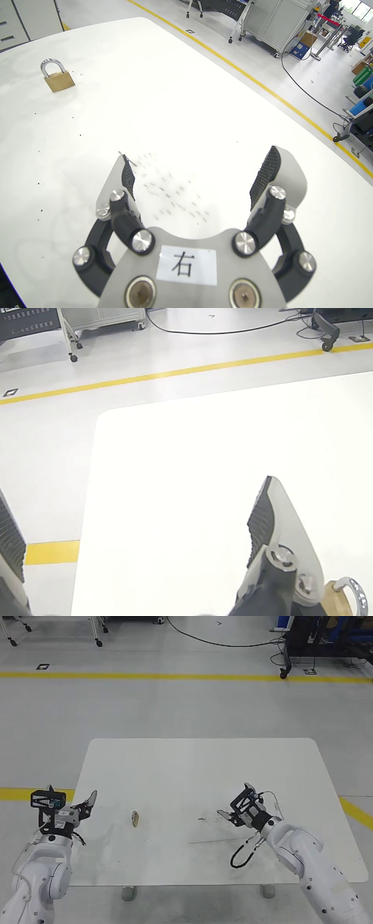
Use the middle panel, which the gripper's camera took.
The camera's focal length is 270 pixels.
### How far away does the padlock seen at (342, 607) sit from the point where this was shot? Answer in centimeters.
24.0 centimetres.

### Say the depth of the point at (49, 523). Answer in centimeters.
118.8 centimetres.

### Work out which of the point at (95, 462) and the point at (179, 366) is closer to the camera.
The point at (95, 462).

